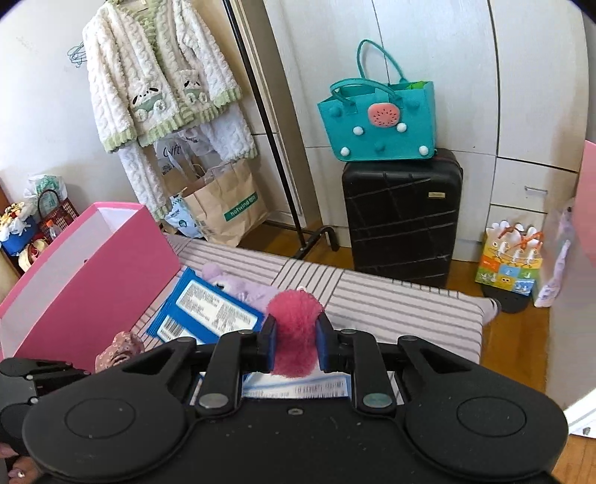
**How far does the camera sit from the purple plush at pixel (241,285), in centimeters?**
Somewhere near 27.3 centimeters.

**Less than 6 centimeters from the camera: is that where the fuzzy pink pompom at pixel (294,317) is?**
no

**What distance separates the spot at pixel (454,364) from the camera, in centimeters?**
That's 6.9 centimeters.

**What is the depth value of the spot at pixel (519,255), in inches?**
Maybe 28.5 inches.

